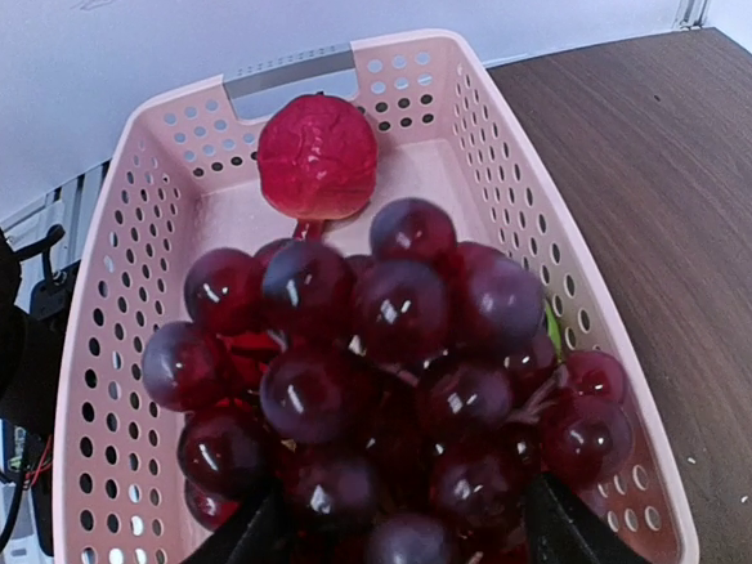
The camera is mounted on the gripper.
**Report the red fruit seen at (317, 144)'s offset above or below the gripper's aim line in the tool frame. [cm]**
up 5.8 cm

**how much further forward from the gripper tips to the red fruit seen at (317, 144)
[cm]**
about 15.3 cm

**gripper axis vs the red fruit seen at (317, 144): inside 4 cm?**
nope

